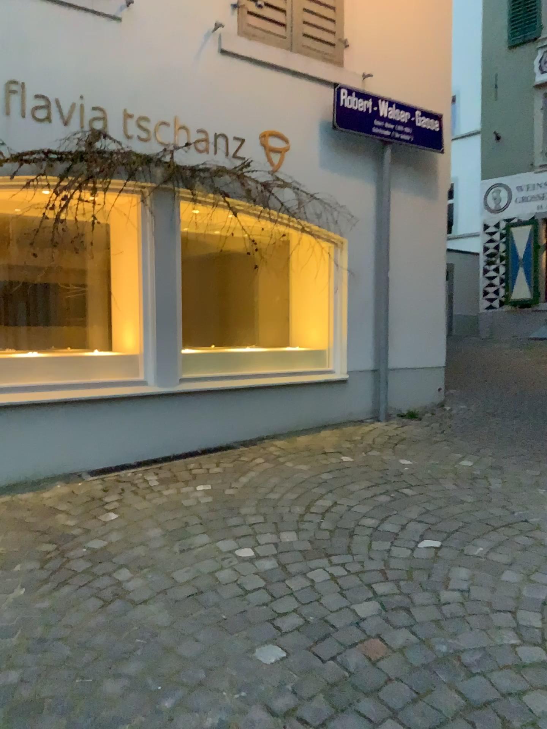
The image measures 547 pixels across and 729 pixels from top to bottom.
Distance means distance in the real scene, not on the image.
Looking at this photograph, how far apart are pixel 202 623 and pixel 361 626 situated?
1.85 ft

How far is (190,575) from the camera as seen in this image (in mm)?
2486

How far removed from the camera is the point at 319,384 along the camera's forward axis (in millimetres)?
4891

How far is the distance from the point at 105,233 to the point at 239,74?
1.55 m

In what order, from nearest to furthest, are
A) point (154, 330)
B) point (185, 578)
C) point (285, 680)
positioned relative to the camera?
point (285, 680) → point (185, 578) → point (154, 330)

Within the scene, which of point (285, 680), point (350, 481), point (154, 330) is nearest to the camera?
point (285, 680)

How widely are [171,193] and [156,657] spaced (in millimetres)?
2994

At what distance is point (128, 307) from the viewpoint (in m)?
4.16

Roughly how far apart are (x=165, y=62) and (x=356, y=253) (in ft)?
6.66

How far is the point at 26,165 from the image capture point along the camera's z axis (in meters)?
3.36

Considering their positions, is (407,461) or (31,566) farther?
(407,461)

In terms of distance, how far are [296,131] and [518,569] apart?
354 cm

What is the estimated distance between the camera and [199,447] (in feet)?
13.9

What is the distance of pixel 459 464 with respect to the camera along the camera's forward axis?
382 centimetres

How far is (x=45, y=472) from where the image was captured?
12.1 ft

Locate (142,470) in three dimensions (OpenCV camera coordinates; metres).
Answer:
(-0.80, 0.70, 3.73)

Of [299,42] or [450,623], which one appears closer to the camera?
[450,623]

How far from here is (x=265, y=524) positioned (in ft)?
9.74

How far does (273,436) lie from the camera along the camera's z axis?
14.9ft

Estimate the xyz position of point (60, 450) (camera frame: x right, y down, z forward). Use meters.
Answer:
(-1.31, 0.58, 3.74)

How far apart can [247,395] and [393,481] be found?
1415 millimetres

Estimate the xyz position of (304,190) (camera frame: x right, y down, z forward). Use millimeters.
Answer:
(252, -1287, 4695)

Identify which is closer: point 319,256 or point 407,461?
point 407,461
